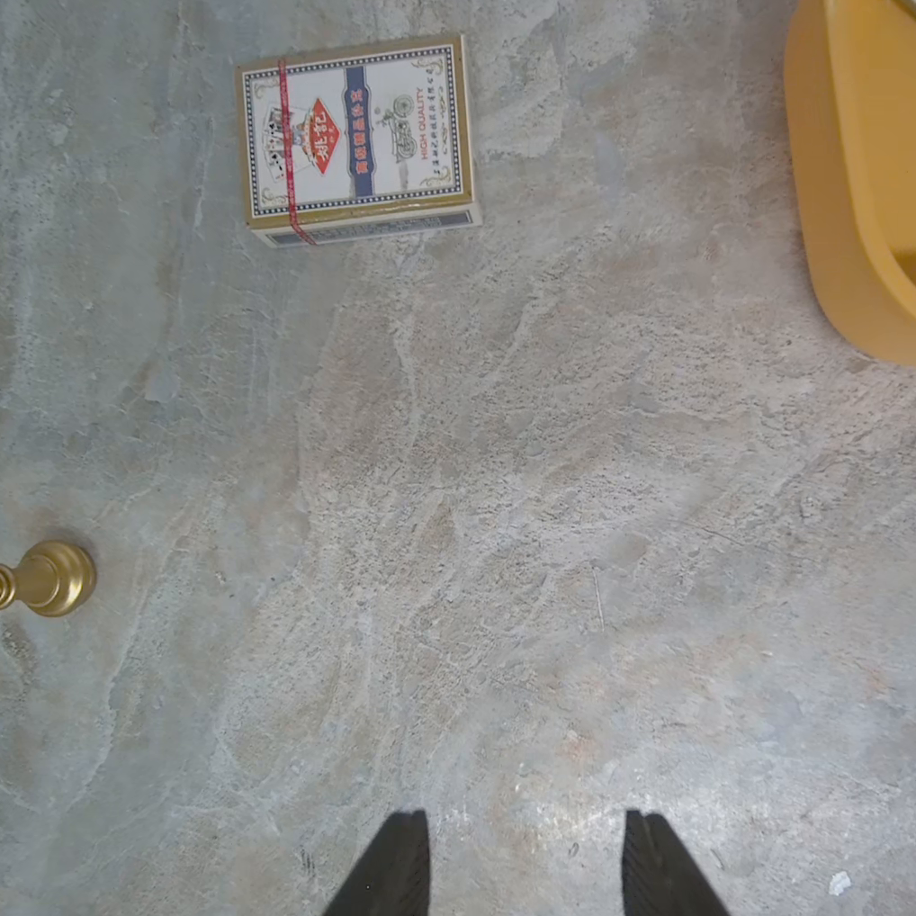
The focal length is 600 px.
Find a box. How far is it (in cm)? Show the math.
Position in the image: (369, 148)
Edges: (242, 155), (469, 130)
Size in the image = √((469 − 242)² + (155 − 130)²) = 228 px
True size ≈ 8.5 cm
Depth = focal length × true size ÷ size in the image = 600 × 8.5 ÷ 228 = 22.4 cm
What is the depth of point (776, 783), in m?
0.229
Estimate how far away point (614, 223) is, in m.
0.233
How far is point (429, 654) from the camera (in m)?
0.239
